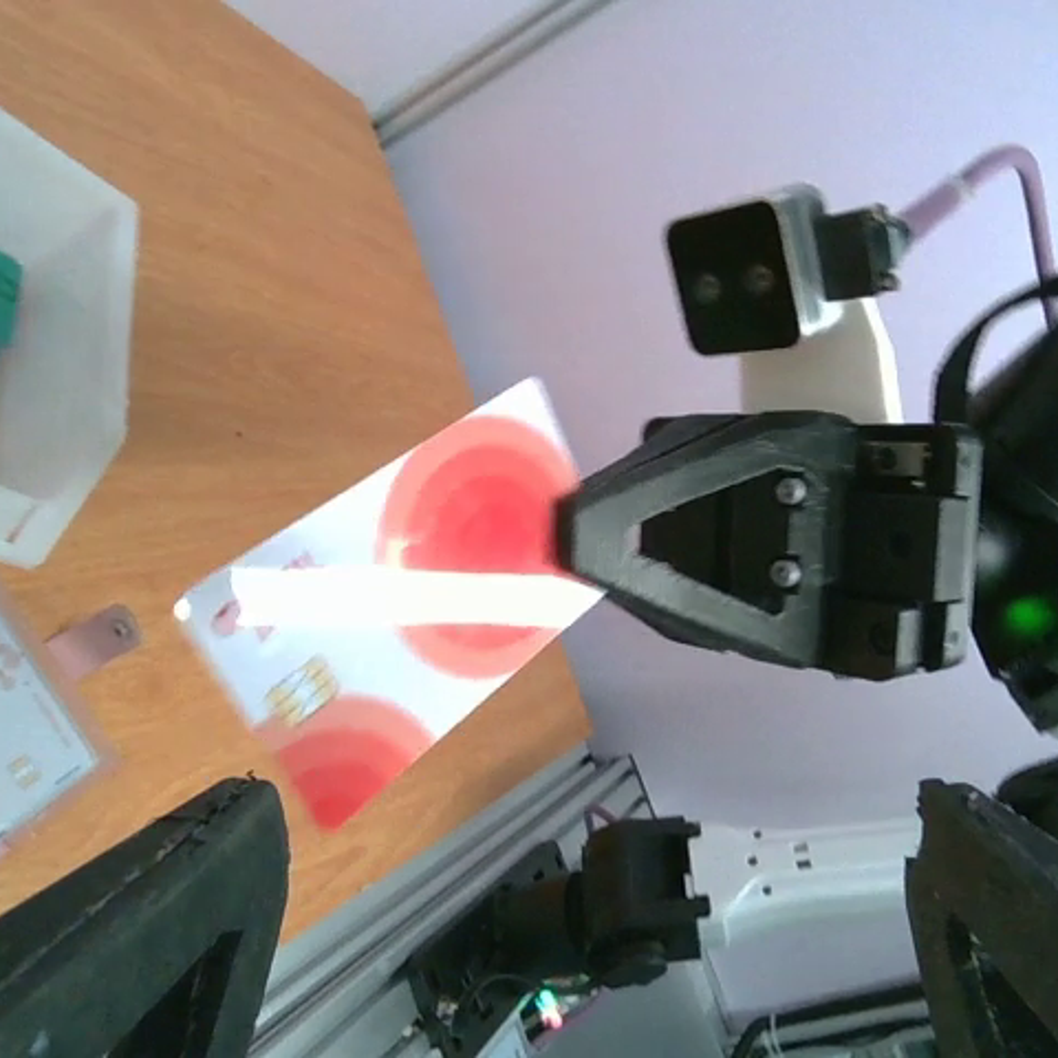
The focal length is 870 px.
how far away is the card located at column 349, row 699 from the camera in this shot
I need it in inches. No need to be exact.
Close to 6 inches.
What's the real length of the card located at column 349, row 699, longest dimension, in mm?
I'd put the card located at column 349, row 699 at 75 millimeters.
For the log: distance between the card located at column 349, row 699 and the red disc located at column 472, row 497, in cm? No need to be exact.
Around 5 centimeters, point to point.
